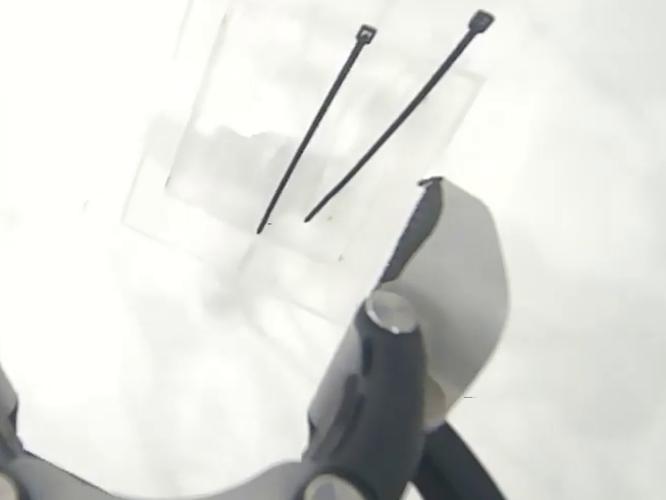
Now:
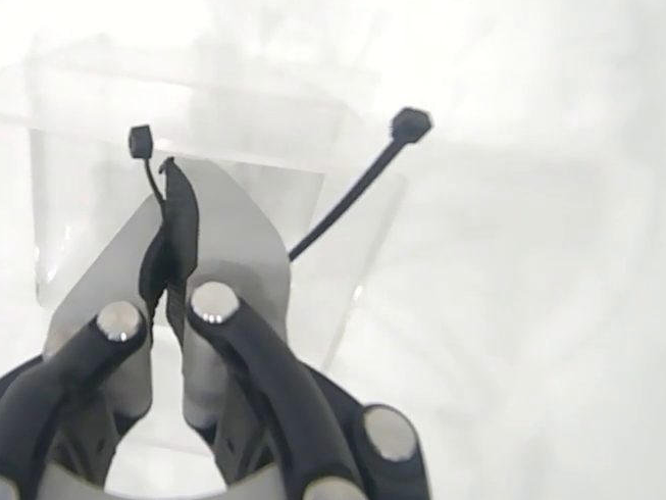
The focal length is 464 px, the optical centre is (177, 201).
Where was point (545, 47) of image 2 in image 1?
[589, 59]
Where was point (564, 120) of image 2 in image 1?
[599, 117]
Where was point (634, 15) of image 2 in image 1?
[653, 47]
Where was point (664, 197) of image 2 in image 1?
out of view
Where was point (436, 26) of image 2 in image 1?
[514, 31]
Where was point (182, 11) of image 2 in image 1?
out of view
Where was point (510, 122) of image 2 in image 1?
[558, 112]
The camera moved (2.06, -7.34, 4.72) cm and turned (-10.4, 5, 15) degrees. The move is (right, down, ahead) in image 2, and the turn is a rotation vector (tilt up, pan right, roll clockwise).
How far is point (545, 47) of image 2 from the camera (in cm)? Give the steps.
Match in image 1: (589, 59)
Lens distortion: small
Without the rotation = (589, 59) rotated by (10.4, -5, -15) degrees = (495, -128)
Disparity in y = -128 − 47 = -175 px
Pixels from centre = -128 − 201 = -329 px
Depth = (focal length × move down − pixels from centre × move ahead) ÷ disparity = (464 × (-7.34) − (-329) × 4.72) ÷ (-175) = (-3405.76 − (-1552.88)) ÷ (-175) = -1852.88 ÷ (-175) = 10.6 cm
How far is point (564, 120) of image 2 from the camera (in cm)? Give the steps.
Match in image 1: (599, 117)
Lens distortion: small
Without the rotation = (599, 117) rotated by (10.4, -5, -15) degrees = (511, -67)
Disparity in y = -67 − 120 = -187 px
Pixels from centre = -67 − 201 = -268 px
Depth = (focal length × move down − pixels from centre × move ahead) ÷ disparity = (464 × (-7.34) − (-268) × 4.72) ÷ (-187) = (-3405.76 − (-1264.96)) ÷ (-187) = -2140.8 ÷ (-187) = 11.4 cm
